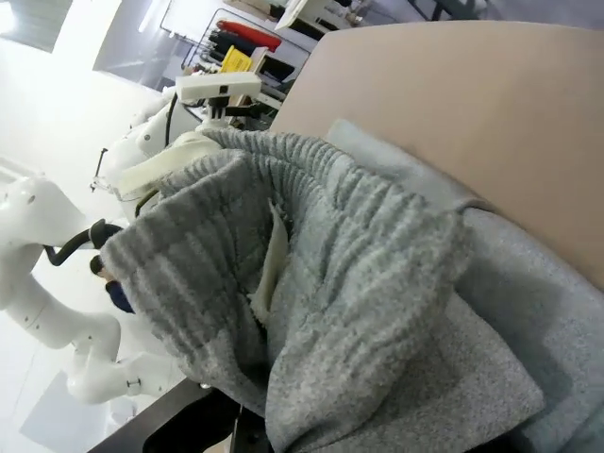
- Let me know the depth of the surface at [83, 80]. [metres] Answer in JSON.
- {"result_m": 3.05}
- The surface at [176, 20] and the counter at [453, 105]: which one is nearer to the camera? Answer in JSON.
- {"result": "counter at [453, 105]"}
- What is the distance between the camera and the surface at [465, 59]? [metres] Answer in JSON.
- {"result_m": 0.20}
